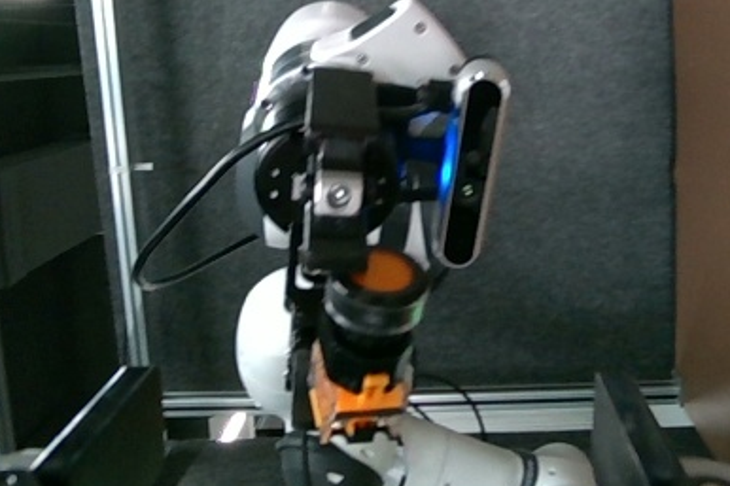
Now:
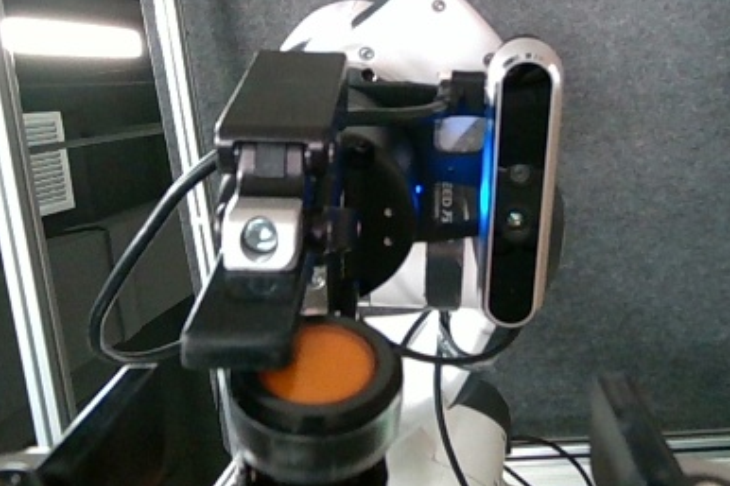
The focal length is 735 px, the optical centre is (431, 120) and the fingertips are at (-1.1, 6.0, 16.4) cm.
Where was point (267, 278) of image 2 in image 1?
[343, 221]
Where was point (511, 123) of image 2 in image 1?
[471, 122]
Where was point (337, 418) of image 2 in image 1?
[392, 300]
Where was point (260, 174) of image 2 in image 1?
[334, 156]
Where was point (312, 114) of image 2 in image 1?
[365, 118]
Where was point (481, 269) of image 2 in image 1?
[435, 225]
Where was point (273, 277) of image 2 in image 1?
[346, 220]
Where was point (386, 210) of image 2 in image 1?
[382, 179]
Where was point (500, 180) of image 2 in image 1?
[460, 162]
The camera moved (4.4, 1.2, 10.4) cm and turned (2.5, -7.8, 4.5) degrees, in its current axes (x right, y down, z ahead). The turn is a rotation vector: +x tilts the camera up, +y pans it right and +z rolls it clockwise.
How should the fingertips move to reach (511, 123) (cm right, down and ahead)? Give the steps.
In image 1: (471, 122)
Lens distortion: small
Without the rotation = (471, 122) rotated by (-2.5, 7.8, -4.5) degrees = (574, 147)
Parallax in x = 574 - 511 = 63 px
Pixels from centre = 574 - 431 = 143 px
Depth = (focal length * move right - pixels from centre * move ahead) / parallax = (735 * 4.4 - 143 * 10.4) / 63 = (3234 - 1487.2) / 63 = 1746.8 / 63 = 27.7 cm
Right of the camera = (x - centre x) * depth / focal length = (511 - 431) * 27.7 / 735 = 3.0 cm
Down from the camera = (y - centre y) * depth / focal length = (123 - 120) * 27.7 / 735 = 0.1 cm
From the fingertips = (right, down, depth) - fingertips = (3.0, 0.1, 27.7) - (-1.1, 6.0, 16.4) = (4.1, -5.9, 11.3) cm
If I closed now, would that point be between the fingertips? no
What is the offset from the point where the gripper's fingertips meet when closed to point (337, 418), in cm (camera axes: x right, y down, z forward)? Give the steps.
In image 1: (392, 300)
Lens distortion: small
Without the rotation = (392, 300) rotated by (-2.5, 7.8, -4.5) degrees = (508, 334)
Parallax in x = 508 - 337 = 171 px
Pixels from centre = 508 - 431 = 77 px
Depth = (focal length * move right - pixels from centre * move ahead) / parallax = (735 * 4.4 - 77 * 10.4) / 171 = (3234 - 800.8) / 171 = 2433.2 / 171 = 14.2 cm
Right of the camera = (x - centre x) * depth / focal length = (337 - 431) * 14.2 / 735 = -1.8 cm
Down from the camera = (y - centre y) * depth / focal length = (418 - 120) * 14.2 / 735 = 5.8 cm
From the fingertips = (right, down, depth) - fingertips = (-1.8, 5.8, 14.2) - (-1.1, 6.0, 16.4) = (-0.7, -0.2, -2.2) cm
If I closed now, would that point be between the fingertips? yes
